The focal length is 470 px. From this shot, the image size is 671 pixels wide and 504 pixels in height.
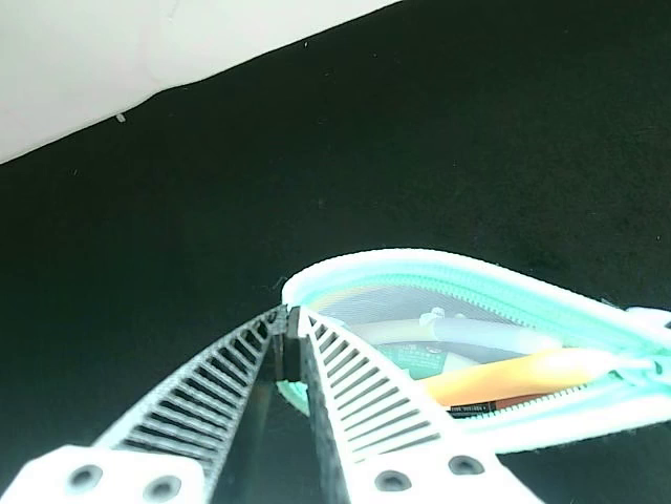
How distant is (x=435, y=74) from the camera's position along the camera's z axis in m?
0.32

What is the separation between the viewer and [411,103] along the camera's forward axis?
1.040ft

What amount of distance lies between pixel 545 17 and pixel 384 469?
1.059 ft

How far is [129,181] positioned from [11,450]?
21.0 centimetres

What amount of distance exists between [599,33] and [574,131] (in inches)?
2.63

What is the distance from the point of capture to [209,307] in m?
0.33

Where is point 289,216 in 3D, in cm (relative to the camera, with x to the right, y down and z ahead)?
(-3.1, -2.4, 32.2)

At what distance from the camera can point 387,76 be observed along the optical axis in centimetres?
32.2

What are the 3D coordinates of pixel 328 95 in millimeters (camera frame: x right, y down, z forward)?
(-4, -108, 328)

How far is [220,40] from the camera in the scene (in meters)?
0.35

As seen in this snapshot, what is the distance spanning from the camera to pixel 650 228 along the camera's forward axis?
0.935 ft

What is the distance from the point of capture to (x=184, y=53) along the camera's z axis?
0.35 metres

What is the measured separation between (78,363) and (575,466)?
33.0cm

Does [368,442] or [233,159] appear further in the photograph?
[233,159]

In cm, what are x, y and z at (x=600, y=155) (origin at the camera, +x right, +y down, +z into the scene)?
(16.4, -5.9, 29.5)

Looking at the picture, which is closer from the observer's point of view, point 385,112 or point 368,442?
point 368,442

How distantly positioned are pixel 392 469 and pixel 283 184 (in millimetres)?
264

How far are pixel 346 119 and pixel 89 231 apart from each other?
20.3 cm

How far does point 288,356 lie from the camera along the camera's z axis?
0.432 ft

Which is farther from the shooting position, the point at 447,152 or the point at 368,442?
the point at 447,152

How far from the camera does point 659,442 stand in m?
0.27
